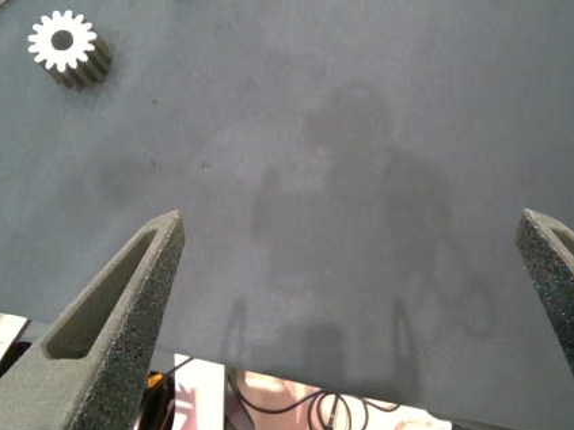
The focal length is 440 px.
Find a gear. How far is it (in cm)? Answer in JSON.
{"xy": [67, 46], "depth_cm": 28.8}
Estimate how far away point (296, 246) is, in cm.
29.0
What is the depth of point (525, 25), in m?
0.320
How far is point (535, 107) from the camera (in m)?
0.311
